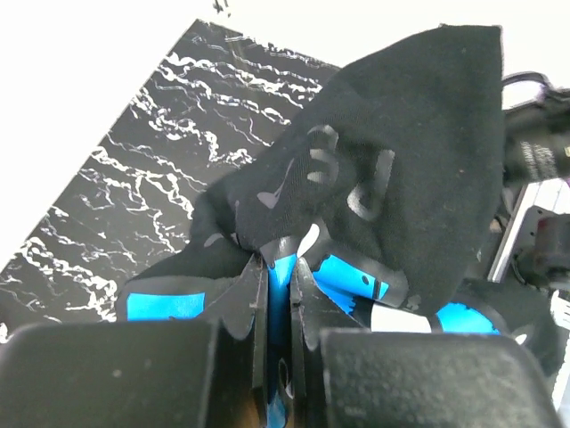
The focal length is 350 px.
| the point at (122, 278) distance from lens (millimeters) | 591 |
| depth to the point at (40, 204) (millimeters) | 636 |
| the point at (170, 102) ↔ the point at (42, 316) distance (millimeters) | 454 |
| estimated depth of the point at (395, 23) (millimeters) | 622 |
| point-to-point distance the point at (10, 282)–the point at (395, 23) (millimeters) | 832 |
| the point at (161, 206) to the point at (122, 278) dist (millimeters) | 141 |
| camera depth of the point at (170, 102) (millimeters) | 702 |
